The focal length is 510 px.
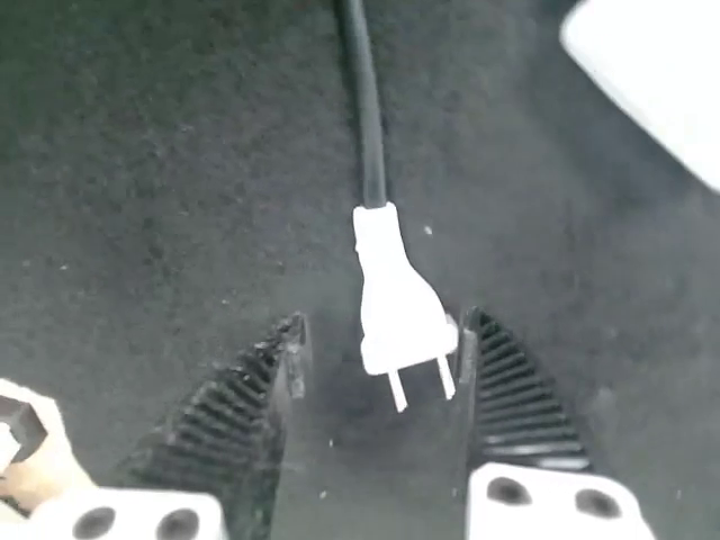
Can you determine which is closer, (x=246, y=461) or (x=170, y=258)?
(x=246, y=461)

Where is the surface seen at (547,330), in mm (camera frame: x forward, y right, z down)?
(135, 51, 18)

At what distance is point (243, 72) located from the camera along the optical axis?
10.5 cm

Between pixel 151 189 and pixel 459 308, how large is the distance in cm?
8.0

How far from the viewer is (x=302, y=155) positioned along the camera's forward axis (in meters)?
0.113

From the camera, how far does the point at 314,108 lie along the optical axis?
4.28 inches

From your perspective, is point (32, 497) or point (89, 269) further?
point (32, 497)

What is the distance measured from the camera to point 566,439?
89mm

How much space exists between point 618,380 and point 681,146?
0.065m

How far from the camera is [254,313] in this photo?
0.131 meters

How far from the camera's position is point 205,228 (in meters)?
0.121

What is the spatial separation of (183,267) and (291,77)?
52 mm

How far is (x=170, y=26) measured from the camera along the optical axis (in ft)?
0.332

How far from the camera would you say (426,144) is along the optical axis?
11.2 cm

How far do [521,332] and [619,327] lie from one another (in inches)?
1.01

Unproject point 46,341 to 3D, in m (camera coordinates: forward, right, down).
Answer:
(0.134, -0.080, 0.021)

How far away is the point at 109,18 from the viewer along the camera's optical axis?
100 millimetres

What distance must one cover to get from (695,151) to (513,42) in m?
0.050

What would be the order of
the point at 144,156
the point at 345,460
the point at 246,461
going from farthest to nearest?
the point at 345,460 > the point at 144,156 > the point at 246,461

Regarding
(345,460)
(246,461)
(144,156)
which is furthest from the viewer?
(345,460)

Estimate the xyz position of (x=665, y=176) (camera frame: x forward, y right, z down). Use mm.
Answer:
(117, 71, -20)

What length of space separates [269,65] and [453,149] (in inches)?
1.69

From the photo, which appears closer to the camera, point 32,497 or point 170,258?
point 170,258
